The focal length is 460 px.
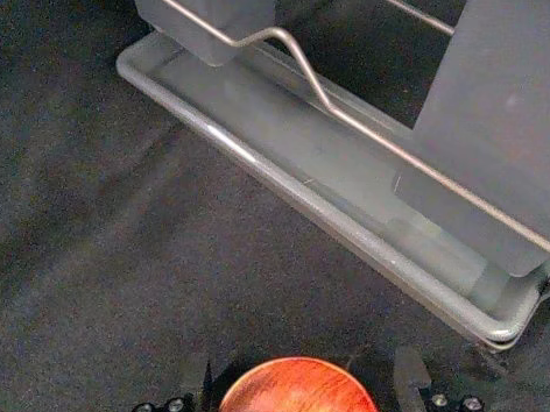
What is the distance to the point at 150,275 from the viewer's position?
8.42 inches

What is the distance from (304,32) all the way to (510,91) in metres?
0.188

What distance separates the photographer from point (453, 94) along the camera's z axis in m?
0.131

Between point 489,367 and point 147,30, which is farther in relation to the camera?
point 147,30

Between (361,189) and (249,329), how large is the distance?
85 millimetres

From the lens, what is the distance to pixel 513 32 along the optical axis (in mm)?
106

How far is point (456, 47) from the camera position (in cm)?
12.0

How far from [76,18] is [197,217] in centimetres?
16.8

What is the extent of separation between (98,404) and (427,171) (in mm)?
163

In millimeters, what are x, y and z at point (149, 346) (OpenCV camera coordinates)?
(-55, 62, 202)

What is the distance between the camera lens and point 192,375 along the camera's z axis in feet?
0.481

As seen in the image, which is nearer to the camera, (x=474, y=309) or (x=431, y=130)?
(x=431, y=130)

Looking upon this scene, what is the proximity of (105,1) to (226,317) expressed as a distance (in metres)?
0.225

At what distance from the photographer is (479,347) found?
197mm

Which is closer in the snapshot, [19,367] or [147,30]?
[19,367]

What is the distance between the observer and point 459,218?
6.57 inches

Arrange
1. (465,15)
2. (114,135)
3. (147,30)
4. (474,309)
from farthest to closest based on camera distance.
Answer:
(147,30), (114,135), (474,309), (465,15)

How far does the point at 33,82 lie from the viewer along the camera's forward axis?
266mm

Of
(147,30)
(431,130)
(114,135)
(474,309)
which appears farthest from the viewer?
(147,30)

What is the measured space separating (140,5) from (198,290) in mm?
143

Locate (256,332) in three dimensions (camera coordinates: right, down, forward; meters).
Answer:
(-0.008, 0.056, 0.204)

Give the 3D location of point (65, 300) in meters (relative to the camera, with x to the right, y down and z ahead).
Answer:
(-0.096, 0.044, 0.210)

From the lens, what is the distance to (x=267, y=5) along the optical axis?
7.90 inches
